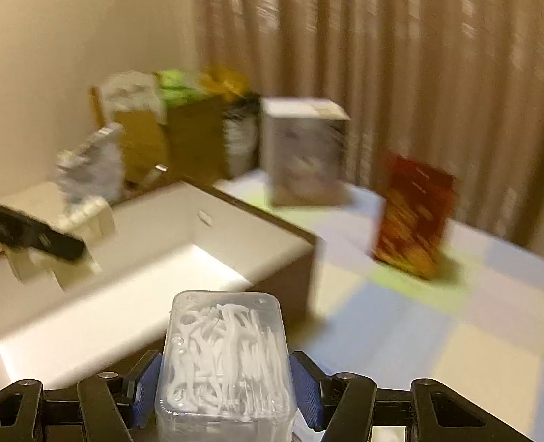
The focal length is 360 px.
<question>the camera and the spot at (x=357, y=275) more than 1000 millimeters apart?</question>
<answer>No</answer>
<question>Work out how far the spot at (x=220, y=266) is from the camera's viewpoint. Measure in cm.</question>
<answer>53.8</answer>
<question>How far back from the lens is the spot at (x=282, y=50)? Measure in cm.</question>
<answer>169.8</answer>
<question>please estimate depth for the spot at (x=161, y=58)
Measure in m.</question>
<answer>1.953</answer>
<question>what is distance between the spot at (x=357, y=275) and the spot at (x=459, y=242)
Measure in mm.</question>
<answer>254</answer>
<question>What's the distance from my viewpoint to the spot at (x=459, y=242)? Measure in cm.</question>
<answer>63.4</answer>
